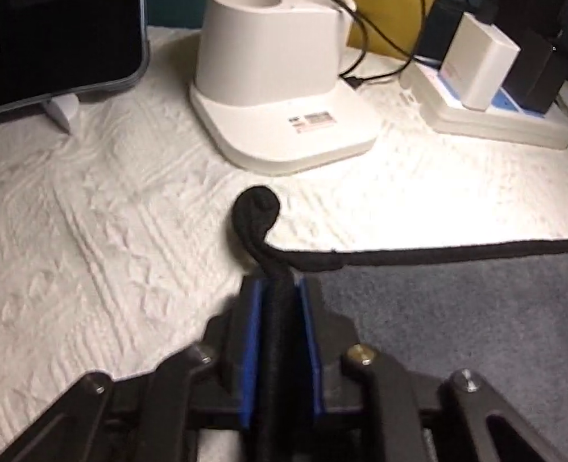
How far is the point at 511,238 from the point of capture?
17.5cm

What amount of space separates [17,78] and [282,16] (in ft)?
0.515

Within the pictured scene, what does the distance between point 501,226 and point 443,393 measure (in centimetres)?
15.2

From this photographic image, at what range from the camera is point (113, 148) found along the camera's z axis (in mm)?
161

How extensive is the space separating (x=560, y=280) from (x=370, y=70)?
0.660 feet

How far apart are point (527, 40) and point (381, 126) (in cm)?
17.2

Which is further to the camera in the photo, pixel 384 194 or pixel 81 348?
pixel 384 194

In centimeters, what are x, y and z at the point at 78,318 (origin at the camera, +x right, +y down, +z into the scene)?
(-7.6, 3.5, 11.1)

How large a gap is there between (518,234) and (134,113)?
0.240 metres

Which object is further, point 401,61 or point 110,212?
point 401,61

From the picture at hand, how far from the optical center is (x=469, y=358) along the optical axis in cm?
12.0

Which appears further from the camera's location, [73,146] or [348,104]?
[348,104]

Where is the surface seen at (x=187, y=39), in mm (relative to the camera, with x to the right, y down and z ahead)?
(-75, -148, 235)

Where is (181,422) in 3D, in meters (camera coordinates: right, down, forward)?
(-0.019, 0.036, 0.056)

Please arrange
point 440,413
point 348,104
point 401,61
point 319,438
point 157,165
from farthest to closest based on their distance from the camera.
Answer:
point 401,61 > point 348,104 > point 157,165 > point 319,438 > point 440,413

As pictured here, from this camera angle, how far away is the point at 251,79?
0.171 metres

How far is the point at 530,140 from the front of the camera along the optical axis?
9.56 inches

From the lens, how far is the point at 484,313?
0.133m

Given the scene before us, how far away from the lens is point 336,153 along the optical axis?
0.182 m

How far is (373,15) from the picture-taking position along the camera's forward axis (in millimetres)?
216

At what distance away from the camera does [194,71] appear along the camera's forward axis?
0.212 metres

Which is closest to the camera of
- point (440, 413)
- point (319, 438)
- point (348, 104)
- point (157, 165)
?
point (440, 413)

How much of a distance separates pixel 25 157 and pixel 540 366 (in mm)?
278
